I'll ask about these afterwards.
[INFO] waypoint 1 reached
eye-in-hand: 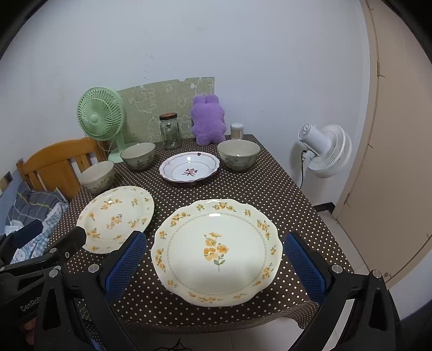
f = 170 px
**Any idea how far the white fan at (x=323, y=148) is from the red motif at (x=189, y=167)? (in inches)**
24.2 inches

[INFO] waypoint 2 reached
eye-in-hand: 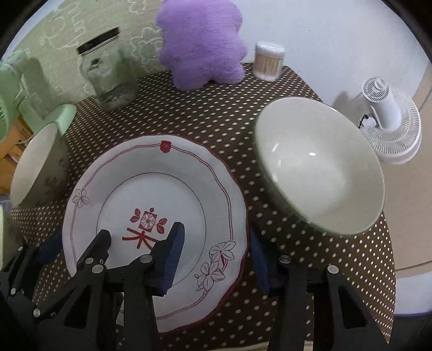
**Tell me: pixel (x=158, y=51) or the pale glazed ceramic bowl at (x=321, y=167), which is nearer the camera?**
The pale glazed ceramic bowl at (x=321, y=167)

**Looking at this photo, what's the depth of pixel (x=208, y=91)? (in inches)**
9.3 inches

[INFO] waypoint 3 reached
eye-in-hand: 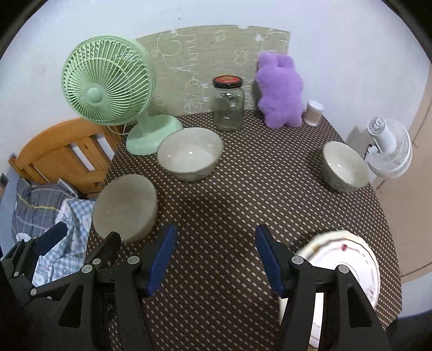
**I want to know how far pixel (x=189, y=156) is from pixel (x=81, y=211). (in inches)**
25.8 inches

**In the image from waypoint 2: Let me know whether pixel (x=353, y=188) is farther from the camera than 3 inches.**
Yes

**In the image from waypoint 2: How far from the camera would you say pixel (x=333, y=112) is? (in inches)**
4.7 inches

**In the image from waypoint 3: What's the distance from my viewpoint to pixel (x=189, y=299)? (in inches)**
8.3 inches

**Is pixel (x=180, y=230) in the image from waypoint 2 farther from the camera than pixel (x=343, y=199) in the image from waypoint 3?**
No

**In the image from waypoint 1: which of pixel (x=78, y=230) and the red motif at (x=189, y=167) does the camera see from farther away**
The red motif at (x=189, y=167)

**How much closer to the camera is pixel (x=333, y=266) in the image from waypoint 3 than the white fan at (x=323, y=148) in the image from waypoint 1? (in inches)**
17.9 inches

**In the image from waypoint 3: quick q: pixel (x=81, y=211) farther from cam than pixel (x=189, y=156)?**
Yes

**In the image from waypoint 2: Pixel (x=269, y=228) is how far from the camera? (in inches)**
5.7 inches

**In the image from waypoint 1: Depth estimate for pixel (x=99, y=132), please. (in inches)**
19.0 inches

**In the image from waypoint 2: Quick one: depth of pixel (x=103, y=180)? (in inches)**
5.6 inches

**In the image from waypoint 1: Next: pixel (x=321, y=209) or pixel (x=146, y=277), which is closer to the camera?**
Pixel (x=146, y=277)

